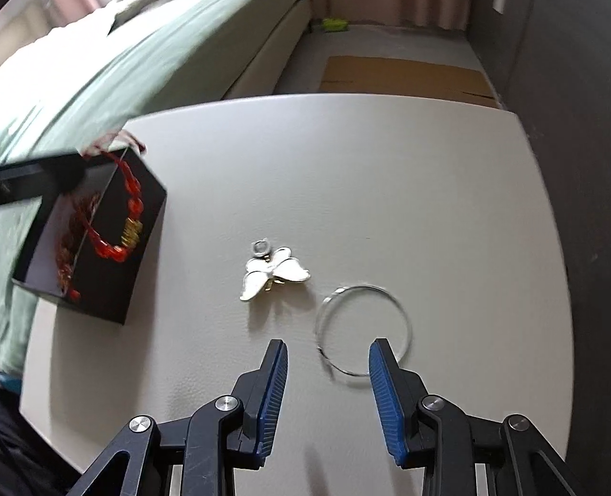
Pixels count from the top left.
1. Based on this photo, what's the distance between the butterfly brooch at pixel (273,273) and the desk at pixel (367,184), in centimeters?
Roughly 8.4 centimeters.
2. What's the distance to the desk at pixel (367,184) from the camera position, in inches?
The desk at pixel (367,184) sits about 7.3 inches away.
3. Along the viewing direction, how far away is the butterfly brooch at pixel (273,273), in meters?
Close to 0.165 meters.
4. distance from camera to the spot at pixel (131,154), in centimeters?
Roughly 17.8 centimeters.
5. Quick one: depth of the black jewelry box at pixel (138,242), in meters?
Depth: 0.191 meters.
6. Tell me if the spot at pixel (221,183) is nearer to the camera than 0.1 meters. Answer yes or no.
No.
